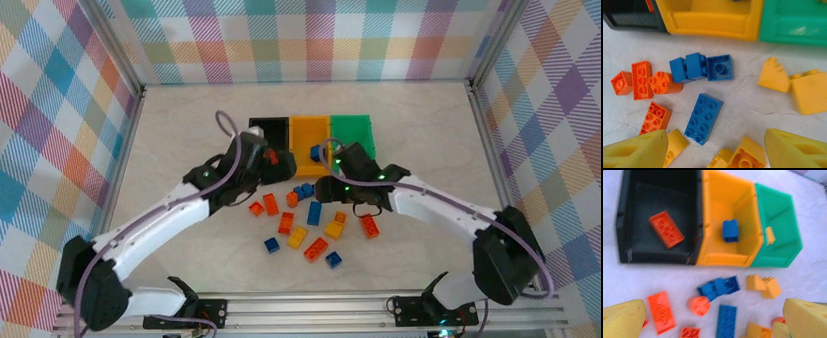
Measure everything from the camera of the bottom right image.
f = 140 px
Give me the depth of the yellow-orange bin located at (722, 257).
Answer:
around 26.0 centimetres
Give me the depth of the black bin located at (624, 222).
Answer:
around 18.0 centimetres
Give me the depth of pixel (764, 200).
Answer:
around 34.0 centimetres
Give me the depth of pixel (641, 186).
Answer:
around 27.4 centimetres
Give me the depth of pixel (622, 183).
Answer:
around 18.6 centimetres
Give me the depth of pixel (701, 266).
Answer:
around 28.8 centimetres
